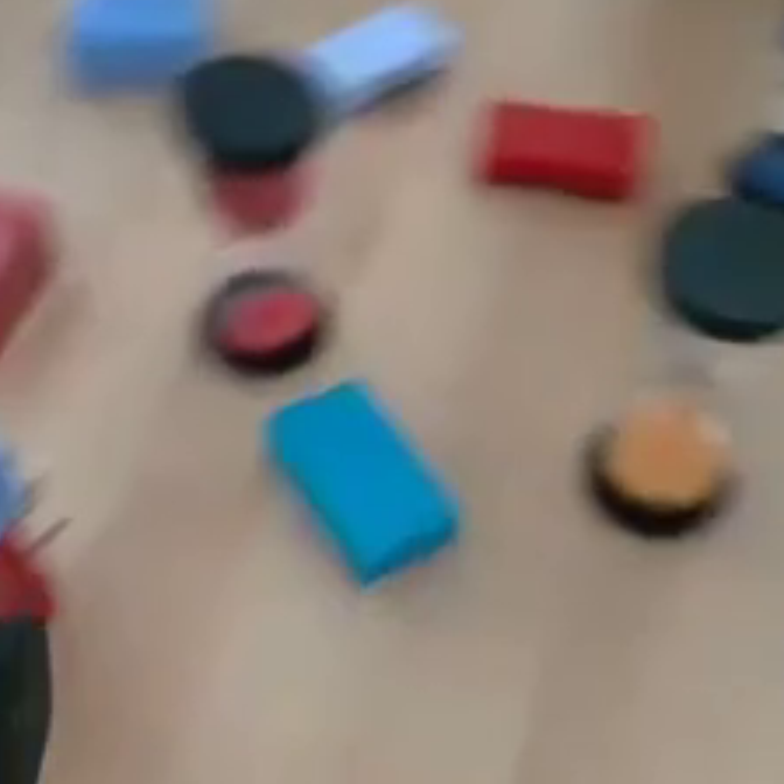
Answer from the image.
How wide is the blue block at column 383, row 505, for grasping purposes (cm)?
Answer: About 3.7 centimeters.
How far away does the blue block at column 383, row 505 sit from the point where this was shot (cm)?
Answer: About 34.6 centimeters.
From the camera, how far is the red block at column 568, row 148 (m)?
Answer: About 0.439 meters.
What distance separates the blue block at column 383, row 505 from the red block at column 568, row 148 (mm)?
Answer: About 181 millimeters.
